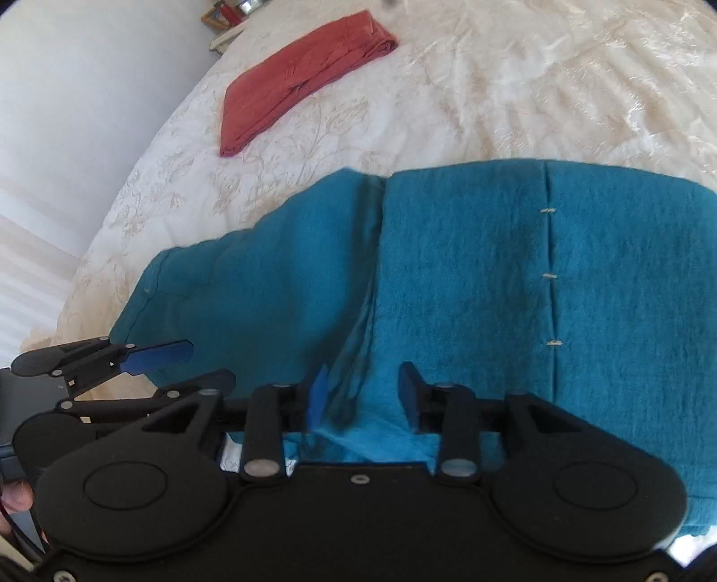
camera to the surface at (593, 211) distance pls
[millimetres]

around 176 millimetres

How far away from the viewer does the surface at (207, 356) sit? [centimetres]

around 28.3 centimetres

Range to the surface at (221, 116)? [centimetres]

around 53.5 centimetres

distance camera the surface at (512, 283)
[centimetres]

around 19.1 centimetres

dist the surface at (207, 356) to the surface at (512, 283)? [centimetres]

around 26.1 centimetres

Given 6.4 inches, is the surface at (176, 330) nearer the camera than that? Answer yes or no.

no

